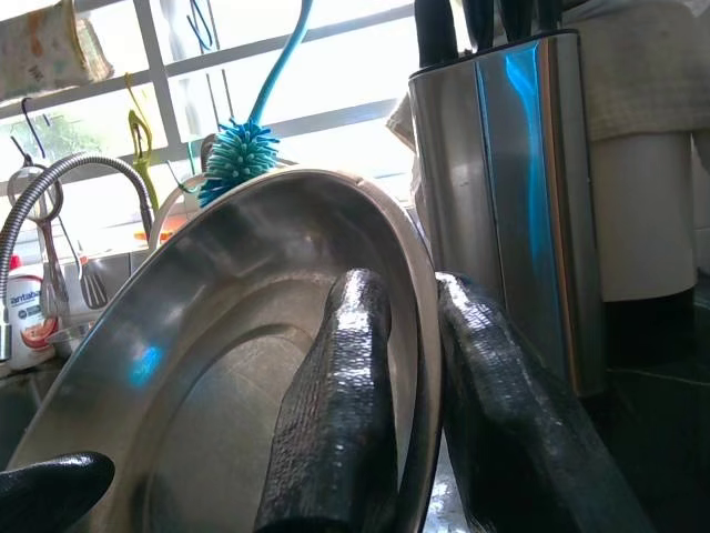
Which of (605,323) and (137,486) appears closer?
(137,486)

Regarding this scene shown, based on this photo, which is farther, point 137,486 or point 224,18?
point 224,18

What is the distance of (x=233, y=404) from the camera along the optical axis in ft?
0.576

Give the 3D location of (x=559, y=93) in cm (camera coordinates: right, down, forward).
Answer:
(12.0, -9.8, 25.7)

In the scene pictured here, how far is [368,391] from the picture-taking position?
0.062m

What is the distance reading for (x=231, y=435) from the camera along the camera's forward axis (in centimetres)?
16.6

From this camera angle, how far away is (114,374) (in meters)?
0.208

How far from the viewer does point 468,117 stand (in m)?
0.278

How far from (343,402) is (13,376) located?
2.450 ft

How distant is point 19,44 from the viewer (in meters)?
0.601

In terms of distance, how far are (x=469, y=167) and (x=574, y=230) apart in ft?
0.248

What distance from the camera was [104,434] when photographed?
0.199m

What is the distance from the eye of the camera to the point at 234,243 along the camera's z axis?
0.199 meters

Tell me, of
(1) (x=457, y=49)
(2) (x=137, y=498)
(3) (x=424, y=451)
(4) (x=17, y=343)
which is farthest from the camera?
(4) (x=17, y=343)

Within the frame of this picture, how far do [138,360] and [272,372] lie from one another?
0.083 meters

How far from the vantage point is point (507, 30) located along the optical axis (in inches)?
12.24

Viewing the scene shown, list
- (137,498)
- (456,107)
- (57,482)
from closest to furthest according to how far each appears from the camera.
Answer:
1. (57,482)
2. (137,498)
3. (456,107)

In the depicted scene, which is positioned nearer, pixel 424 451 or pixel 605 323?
pixel 424 451

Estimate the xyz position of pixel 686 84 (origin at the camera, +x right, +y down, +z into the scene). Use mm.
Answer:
(255, -135, 336)

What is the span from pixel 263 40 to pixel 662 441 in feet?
1.887

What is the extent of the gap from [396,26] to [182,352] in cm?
47.5

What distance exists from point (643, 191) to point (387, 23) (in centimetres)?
34.6

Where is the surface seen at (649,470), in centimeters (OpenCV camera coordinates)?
(15.7, 11.2, 23.2)
